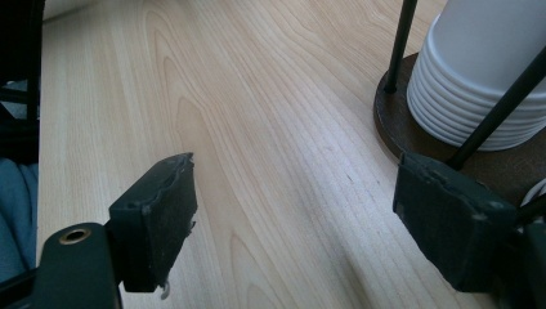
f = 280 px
Between the holder at (x=401, y=122) and the surface at (x=460, y=240), the distance is 5 in.
The distance between the lens and the holder at (x=401, y=122) is 7 in.
The surface at (x=464, y=164) appears at a camera distance of 6 in.
Measured from the camera, the surface at (x=196, y=98) is 9 in away.
From the lens, the surface at (x=419, y=72) is about 6 in away.
The 3D distance between the surface at (x=419, y=72) and the surface at (x=196, y=98) comes to 6 in.
The range from the camera to the surface at (x=318, y=129) is 8 in.
Out of the surface at (x=336, y=142) and the surface at (x=460, y=240), the one further from the camera is the surface at (x=336, y=142).
